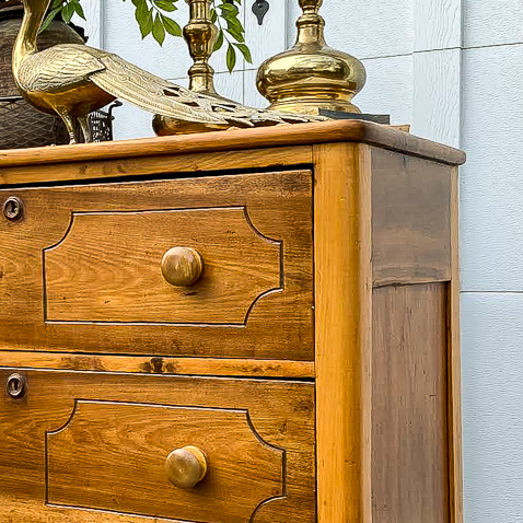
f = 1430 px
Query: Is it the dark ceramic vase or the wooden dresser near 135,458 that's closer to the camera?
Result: The wooden dresser
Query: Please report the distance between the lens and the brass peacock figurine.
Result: 1.98m
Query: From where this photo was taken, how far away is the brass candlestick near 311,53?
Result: 2.09m
